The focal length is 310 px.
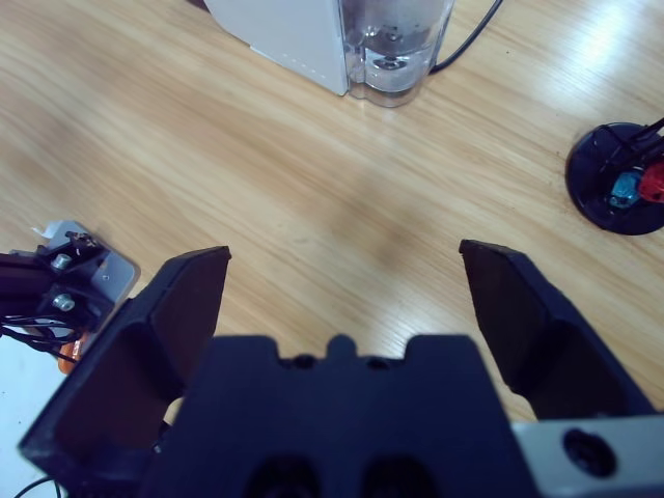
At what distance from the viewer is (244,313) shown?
0.32 m

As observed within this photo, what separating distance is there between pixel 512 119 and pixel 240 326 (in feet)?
1.14

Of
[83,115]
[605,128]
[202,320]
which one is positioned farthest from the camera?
[83,115]

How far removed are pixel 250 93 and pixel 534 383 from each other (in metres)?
0.37

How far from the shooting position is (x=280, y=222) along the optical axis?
0.32 metres

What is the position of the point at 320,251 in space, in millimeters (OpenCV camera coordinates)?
(-21, -12, 315)

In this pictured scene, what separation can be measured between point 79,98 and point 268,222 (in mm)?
288

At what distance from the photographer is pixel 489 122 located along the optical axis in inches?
12.35

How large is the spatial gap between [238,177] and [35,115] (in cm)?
28.3

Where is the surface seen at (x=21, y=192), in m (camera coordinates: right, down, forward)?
(-0.381, -0.085, 0.355)

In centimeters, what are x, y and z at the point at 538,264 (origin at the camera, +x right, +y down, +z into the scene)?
(19.0, 0.0, 29.4)

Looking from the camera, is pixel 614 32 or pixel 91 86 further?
pixel 91 86

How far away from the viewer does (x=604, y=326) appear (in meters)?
0.28

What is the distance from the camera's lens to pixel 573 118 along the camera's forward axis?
0.31m

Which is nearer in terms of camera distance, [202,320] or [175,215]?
[202,320]

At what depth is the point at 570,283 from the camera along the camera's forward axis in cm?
29.0

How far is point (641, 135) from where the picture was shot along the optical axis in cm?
27.5

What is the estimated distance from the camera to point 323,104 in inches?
13.08

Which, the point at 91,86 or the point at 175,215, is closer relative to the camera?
the point at 175,215

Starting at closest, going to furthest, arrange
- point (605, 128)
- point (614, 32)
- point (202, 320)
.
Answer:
point (202, 320) < point (605, 128) < point (614, 32)

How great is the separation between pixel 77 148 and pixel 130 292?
0.610ft

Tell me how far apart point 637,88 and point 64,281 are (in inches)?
24.14

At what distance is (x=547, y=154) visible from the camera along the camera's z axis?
0.30 metres
